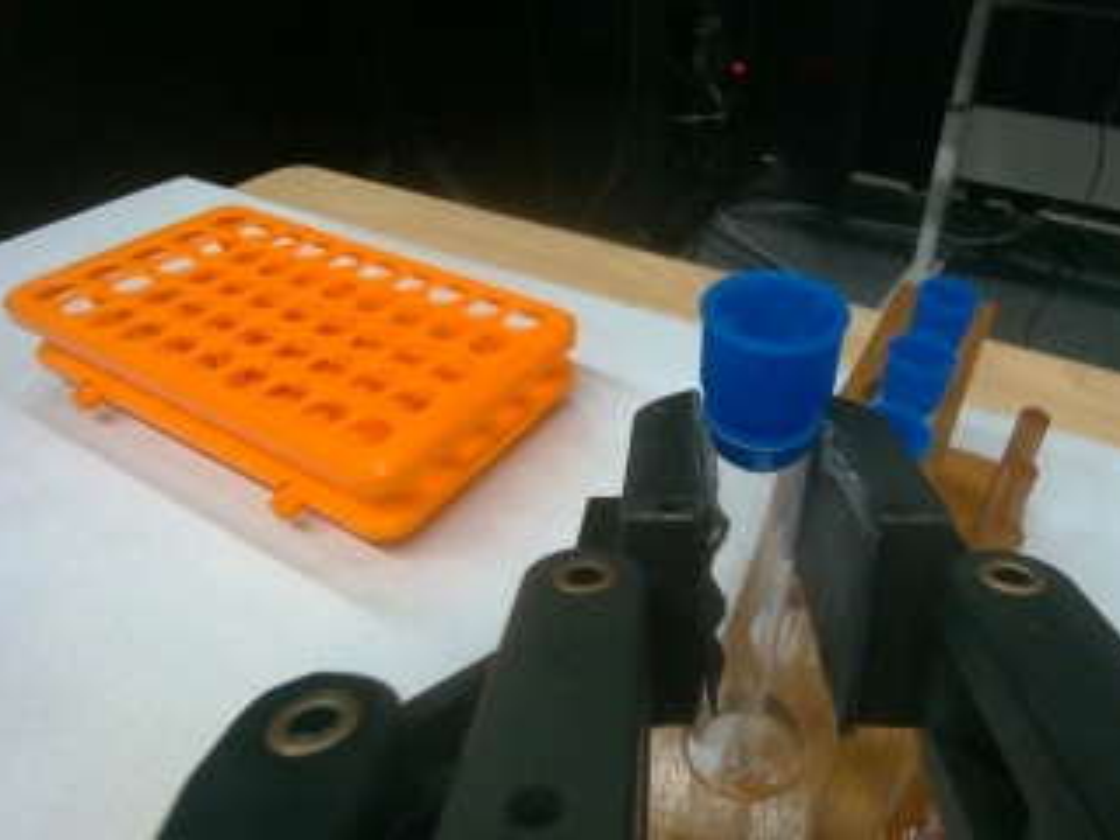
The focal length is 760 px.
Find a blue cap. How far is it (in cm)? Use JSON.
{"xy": [775, 316], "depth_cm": 8.0}
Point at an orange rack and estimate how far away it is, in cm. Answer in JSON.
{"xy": [348, 369], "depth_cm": 30.3}
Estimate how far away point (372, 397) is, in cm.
28.8
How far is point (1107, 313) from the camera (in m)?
1.640
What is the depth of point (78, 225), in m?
0.513
